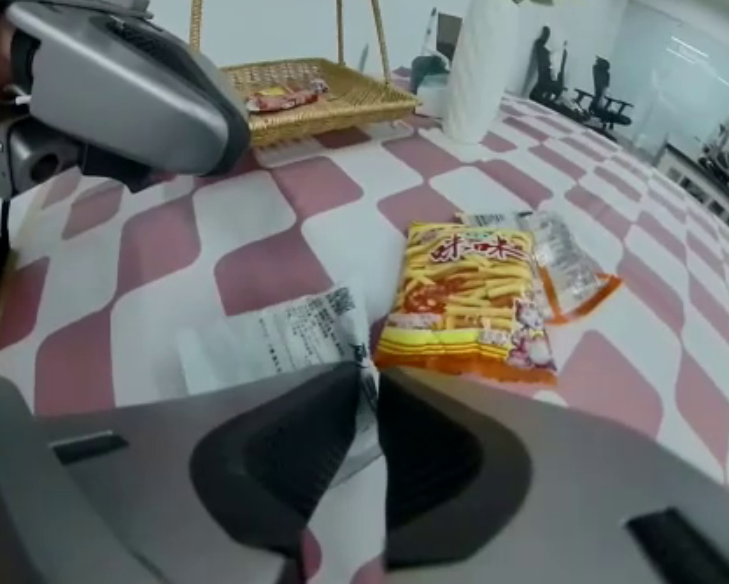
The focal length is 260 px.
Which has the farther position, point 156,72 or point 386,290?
point 386,290

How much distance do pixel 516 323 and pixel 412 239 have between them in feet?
0.264

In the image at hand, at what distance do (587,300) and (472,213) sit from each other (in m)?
0.113

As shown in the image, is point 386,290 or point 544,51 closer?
point 386,290

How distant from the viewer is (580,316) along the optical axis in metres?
0.137

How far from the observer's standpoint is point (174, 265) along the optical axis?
154mm

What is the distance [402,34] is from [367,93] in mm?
1203

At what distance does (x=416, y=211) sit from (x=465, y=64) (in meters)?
0.194

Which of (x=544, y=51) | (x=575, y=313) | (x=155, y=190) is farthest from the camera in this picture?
(x=544, y=51)

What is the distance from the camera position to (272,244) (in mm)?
172

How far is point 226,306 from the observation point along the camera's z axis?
144 mm

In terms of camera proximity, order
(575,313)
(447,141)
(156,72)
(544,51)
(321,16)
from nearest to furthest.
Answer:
(156,72)
(575,313)
(447,141)
(321,16)
(544,51)

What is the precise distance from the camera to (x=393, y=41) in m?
0.915

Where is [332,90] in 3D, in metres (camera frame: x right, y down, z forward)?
(-0.049, -0.287, 0.306)

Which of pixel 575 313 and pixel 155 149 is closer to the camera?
pixel 155 149

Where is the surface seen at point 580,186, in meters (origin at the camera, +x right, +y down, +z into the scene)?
(0.271, -0.117, 0.252)

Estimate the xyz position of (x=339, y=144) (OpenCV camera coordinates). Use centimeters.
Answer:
(-2.9, -16.0, 25.8)

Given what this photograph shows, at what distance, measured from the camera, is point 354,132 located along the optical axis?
27.9 cm

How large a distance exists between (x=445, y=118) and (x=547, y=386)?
0.309m

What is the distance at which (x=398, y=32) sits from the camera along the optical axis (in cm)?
88.6

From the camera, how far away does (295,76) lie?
314 mm

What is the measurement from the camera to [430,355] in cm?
12.0

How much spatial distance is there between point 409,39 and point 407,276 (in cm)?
150.7
